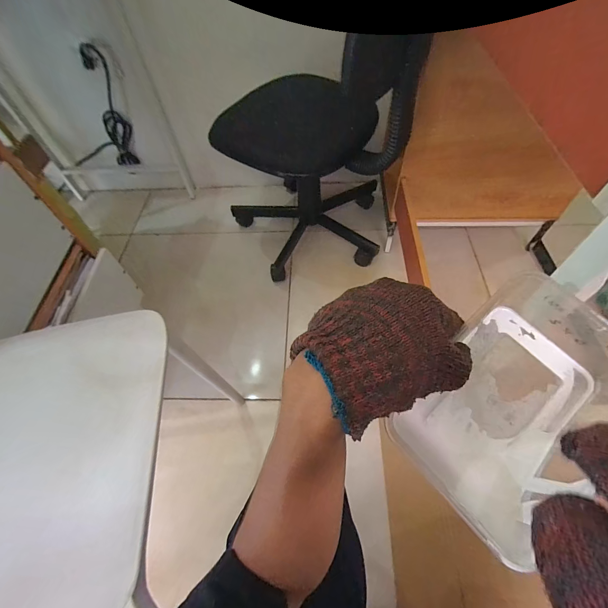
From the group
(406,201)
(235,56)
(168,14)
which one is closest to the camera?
(406,201)

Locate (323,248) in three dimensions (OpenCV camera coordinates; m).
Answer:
(0.066, -0.183, 1.025)

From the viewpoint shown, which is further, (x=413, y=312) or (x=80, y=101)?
(x=80, y=101)

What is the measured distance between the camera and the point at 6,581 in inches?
11.90

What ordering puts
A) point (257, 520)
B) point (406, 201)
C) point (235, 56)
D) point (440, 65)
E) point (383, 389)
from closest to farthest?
point (383, 389) < point (257, 520) < point (440, 65) < point (406, 201) < point (235, 56)

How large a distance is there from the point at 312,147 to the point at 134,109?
66.5 cm

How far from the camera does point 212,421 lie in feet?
2.512

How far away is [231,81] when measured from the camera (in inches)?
42.09

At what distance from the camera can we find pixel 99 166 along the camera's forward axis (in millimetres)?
1272

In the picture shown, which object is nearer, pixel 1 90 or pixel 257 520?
pixel 257 520

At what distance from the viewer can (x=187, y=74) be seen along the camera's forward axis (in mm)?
1020

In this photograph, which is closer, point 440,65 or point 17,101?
point 440,65

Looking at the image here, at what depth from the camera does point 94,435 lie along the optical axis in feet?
1.192

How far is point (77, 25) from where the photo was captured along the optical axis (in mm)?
991

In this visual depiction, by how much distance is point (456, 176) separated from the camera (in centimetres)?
81.7

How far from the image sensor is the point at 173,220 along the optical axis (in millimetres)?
1261

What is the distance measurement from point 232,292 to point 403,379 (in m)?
0.857

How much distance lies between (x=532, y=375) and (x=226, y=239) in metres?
0.990

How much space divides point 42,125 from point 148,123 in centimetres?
44.0

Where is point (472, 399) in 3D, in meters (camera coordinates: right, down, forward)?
(0.136, 0.077, 0.250)

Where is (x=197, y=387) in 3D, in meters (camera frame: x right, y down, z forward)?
(-0.316, 0.249, 0.921)

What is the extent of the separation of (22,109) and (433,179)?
142.3 cm

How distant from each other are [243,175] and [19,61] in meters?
0.740
